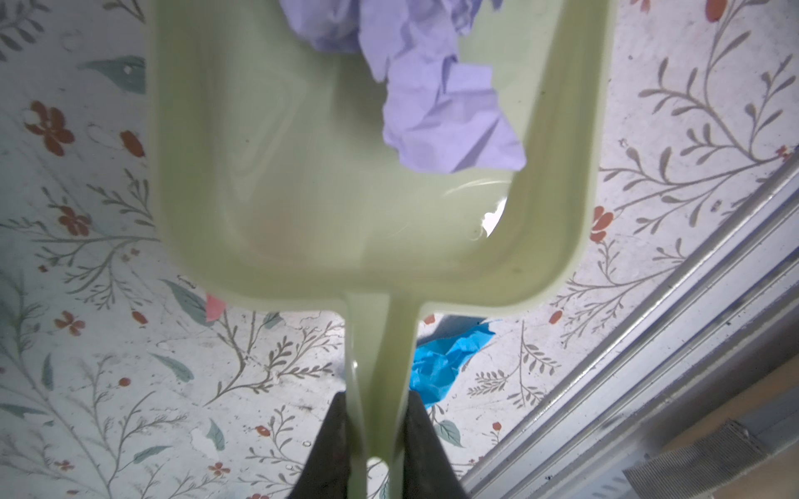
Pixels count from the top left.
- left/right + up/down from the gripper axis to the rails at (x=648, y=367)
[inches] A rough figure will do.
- Right 7 in, down 2 in.
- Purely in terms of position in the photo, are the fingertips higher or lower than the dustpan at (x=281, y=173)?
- Lower.
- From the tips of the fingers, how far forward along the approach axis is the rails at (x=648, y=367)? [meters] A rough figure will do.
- 0.06 m.
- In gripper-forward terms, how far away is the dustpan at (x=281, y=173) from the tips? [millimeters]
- 37 mm.
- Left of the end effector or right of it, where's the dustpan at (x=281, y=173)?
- Left.
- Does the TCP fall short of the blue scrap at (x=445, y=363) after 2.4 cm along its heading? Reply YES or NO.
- YES.
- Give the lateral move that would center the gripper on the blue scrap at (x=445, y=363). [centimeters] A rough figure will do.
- Right 4 cm.
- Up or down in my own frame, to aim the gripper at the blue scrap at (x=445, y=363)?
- Down.
